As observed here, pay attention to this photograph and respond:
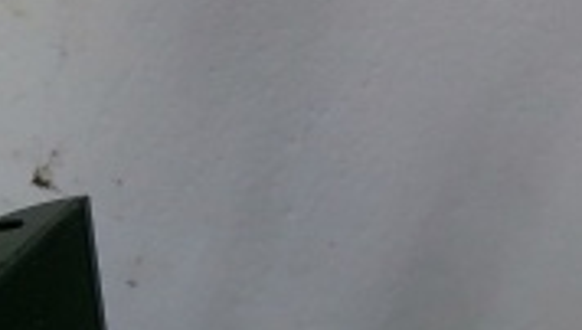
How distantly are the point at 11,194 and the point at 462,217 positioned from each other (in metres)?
0.14

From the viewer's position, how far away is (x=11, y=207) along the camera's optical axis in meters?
0.23

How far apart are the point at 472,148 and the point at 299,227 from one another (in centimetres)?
5.7

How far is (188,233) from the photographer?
221mm

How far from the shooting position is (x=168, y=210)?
0.727 ft

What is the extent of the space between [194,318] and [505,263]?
3.78 inches

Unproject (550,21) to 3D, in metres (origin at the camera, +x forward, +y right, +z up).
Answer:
(0.201, 0.075, 0.041)

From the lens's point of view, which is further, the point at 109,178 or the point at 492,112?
the point at 109,178

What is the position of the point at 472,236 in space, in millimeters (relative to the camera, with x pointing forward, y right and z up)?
(205, 54, -21)

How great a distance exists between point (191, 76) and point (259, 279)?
65 millimetres

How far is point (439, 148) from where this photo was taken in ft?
0.68

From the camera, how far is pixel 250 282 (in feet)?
0.71

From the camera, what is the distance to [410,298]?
20.9 centimetres

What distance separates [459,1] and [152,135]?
10.0cm

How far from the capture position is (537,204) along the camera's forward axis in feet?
0.66

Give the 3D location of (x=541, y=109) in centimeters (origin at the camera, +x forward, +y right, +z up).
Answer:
(20.2, 7.3, 1.6)

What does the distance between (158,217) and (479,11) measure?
0.374 ft

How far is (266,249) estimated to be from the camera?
216mm

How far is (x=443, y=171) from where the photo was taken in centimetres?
20.7
